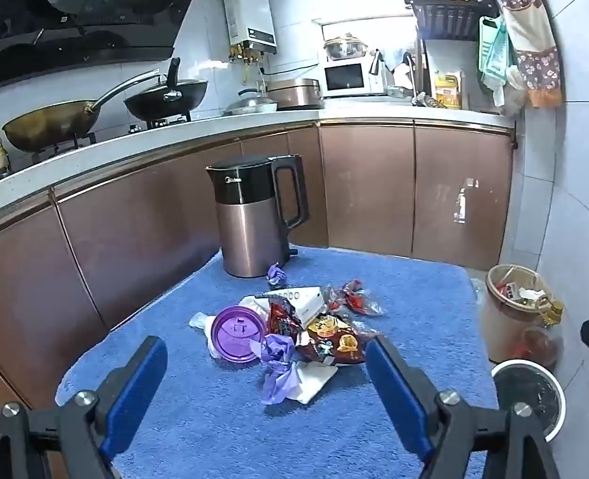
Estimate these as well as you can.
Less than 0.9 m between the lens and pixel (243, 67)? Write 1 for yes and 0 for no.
0

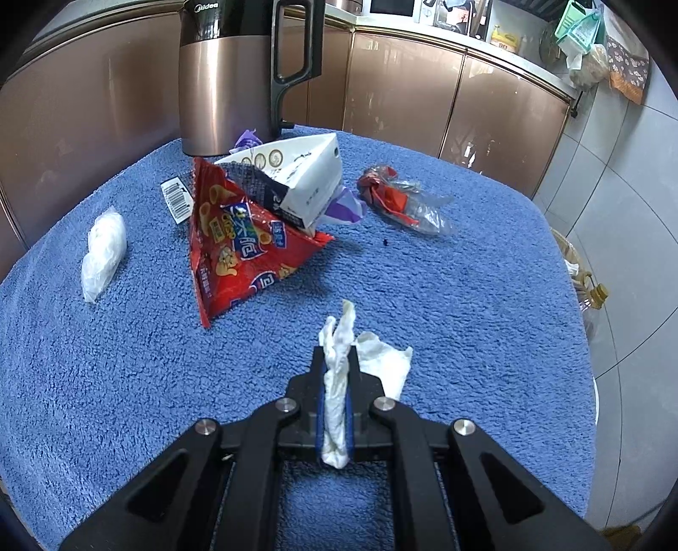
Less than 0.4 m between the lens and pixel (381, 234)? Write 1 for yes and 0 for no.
1

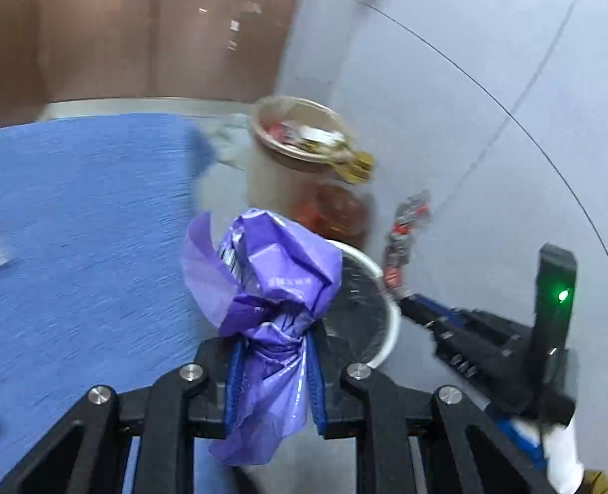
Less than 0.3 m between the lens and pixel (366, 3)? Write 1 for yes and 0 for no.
0

